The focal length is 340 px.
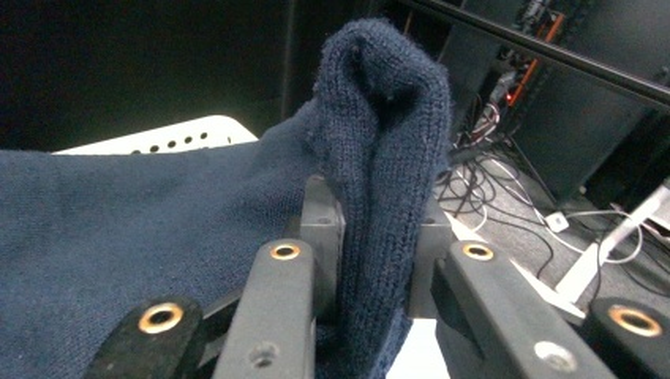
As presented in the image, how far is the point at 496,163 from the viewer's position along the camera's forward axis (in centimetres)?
180.6

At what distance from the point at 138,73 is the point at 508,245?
1398 millimetres

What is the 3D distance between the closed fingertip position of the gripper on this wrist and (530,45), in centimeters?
91.3

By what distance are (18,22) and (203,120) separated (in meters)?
0.684

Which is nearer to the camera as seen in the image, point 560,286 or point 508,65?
point 560,286

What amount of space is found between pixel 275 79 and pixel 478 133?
1.026 m

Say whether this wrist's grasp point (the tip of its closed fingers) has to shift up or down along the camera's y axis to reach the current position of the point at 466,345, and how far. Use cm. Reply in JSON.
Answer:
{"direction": "down", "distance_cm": 2.3}

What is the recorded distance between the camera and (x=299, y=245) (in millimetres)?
76

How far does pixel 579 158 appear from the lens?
1.343 metres

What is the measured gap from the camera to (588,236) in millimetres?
1470

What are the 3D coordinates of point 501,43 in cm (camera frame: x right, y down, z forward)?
(42.4, -37.0, 86.6)

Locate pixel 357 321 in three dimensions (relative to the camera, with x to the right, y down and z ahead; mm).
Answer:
(6, 32, 83)

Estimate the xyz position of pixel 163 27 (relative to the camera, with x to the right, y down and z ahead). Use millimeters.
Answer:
(-438, -414, 874)

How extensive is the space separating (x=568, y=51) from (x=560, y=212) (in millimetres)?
932

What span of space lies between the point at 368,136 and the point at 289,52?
3.985 feet

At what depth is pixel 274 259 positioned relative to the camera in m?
0.071

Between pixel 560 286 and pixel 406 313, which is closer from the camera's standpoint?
pixel 406 313

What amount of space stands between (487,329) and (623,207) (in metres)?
1.748

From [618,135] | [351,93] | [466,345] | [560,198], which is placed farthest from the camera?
[560,198]

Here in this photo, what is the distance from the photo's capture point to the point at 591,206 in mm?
1538

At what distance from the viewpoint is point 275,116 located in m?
1.322

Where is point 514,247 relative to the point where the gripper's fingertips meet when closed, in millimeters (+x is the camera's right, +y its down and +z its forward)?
(710, 226, 1255)

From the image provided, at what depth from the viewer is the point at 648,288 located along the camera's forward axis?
1.307 m

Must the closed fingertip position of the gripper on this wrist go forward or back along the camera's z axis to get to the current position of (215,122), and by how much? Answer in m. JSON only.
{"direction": "forward", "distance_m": 0.209}

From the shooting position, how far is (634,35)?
1.157 meters

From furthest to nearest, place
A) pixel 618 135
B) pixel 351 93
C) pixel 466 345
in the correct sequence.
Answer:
pixel 618 135
pixel 351 93
pixel 466 345

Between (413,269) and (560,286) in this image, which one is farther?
(560,286)
